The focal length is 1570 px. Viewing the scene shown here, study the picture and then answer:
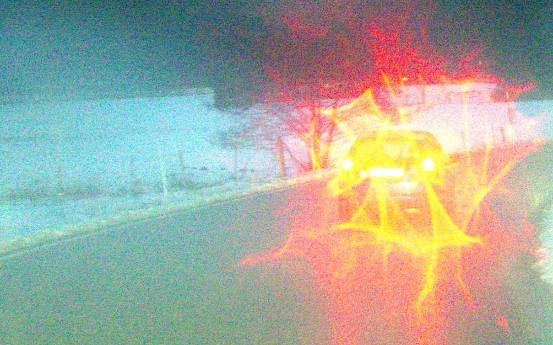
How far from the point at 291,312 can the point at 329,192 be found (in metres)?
10.8

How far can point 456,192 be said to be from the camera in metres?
24.1

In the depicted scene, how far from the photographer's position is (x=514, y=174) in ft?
58.5

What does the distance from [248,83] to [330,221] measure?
4414 cm

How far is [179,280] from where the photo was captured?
1596 cm

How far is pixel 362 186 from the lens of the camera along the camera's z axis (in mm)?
24266

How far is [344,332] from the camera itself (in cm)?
1213

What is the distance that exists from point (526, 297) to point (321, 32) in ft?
177

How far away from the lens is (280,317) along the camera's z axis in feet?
42.8

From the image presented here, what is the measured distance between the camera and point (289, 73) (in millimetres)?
65887

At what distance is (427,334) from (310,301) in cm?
271

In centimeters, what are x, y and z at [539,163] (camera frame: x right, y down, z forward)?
(301, -10, 1789)

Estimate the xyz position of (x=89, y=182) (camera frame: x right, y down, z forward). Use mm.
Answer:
(-8429, 455, 70787)

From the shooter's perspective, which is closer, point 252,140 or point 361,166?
point 361,166

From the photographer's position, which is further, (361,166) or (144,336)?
(361,166)

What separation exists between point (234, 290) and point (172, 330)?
10.7ft

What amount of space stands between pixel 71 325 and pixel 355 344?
244 centimetres

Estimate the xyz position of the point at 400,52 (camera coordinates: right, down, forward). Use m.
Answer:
(5.30, -5.11, 67.13)

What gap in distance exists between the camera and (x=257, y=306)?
45.9 ft

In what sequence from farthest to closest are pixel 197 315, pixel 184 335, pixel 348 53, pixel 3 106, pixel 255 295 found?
1. pixel 348 53
2. pixel 3 106
3. pixel 255 295
4. pixel 197 315
5. pixel 184 335

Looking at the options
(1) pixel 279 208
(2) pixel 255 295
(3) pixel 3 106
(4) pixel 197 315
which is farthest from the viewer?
(1) pixel 279 208

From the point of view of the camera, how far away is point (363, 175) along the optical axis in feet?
79.5

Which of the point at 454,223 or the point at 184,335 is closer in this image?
the point at 184,335
